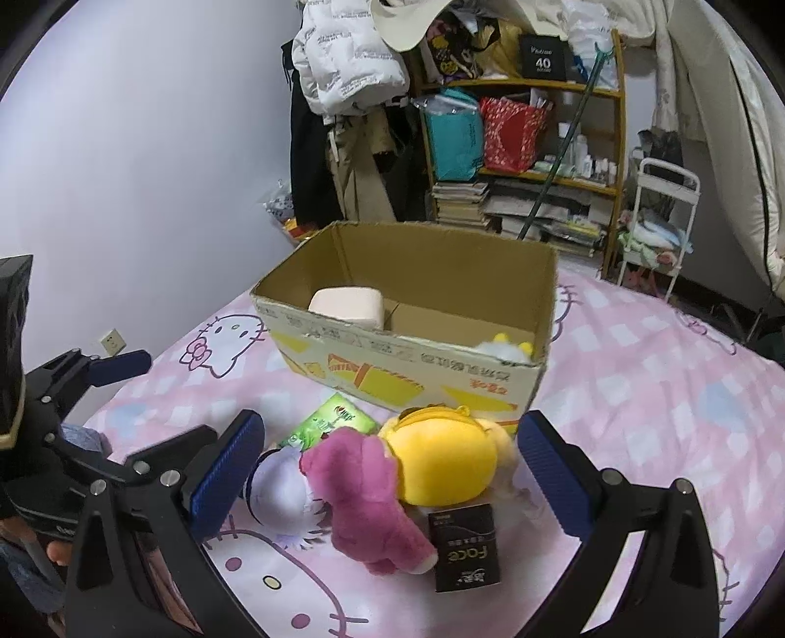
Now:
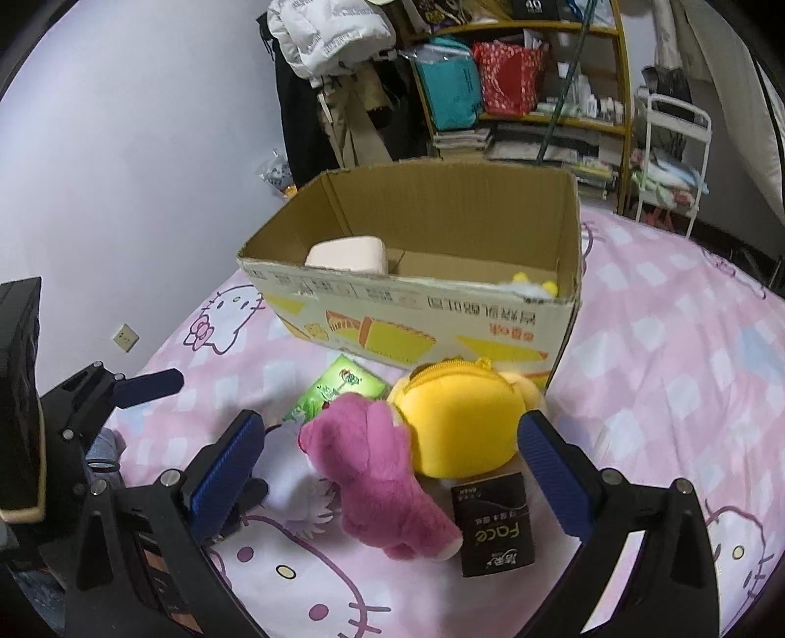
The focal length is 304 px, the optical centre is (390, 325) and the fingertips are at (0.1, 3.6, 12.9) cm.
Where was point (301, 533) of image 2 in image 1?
[290, 547]
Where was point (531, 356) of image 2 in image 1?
[503, 407]
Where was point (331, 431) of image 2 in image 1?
[330, 458]
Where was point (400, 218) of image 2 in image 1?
[398, 273]
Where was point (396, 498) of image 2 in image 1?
[382, 517]
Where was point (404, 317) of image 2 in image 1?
[399, 367]
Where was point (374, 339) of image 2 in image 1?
[368, 382]
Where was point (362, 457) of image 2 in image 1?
[356, 481]
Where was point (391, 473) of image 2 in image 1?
[380, 496]
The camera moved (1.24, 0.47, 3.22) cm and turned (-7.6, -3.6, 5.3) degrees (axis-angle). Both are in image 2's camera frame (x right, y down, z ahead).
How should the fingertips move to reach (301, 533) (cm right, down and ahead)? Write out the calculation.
Match in image 1: (290, 547)
Lens distortion: too large to triangulate
Depth by eye ~ 16.4 cm
Right of the camera ~ -6.0 cm
Down from the camera ~ 14.0 cm
Offset = (right, down, depth) - fingertips = (-6.0, 14.0, 16.4) - (0.1, 3.6, 12.9) = (-6.1, 10.4, 3.5) cm
Between the fingers? no
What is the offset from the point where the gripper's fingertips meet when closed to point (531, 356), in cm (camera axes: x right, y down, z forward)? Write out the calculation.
Match in image 1: (503, 407)
Lens distortion: small
Without the rotation = (503, 407) rotated by (7.6, 3.6, -5.3) degrees = (528, 355)
Shift in x = 528 - 531 = -3 px, too small to triangulate
Depth by eye ~ 15.6 cm
Right of the camera ~ 7.9 cm
Down from the camera ~ 1.7 cm
Offset = (right, down, depth) - fingertips = (7.9, 1.7, 15.6) - (0.1, 3.6, 12.9) = (7.8, -1.9, 2.7) cm
Between the fingers? no
